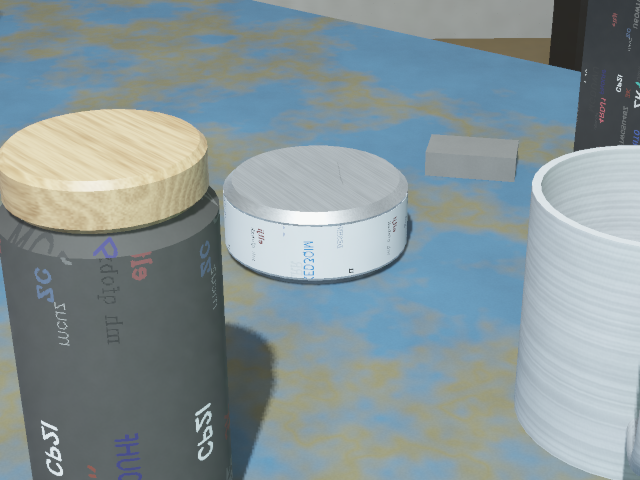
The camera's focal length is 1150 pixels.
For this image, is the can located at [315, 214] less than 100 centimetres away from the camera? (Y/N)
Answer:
Y
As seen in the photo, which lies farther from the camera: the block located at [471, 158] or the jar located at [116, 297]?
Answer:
block
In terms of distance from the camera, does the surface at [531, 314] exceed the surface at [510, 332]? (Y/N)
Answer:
N
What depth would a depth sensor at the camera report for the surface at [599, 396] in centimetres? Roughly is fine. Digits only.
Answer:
37
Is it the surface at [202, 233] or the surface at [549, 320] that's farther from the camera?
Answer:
surface at [549, 320]
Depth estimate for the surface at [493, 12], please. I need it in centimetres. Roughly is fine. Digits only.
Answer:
351
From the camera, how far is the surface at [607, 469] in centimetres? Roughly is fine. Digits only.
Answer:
38
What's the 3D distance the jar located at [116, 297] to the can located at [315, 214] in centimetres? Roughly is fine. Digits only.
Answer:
20
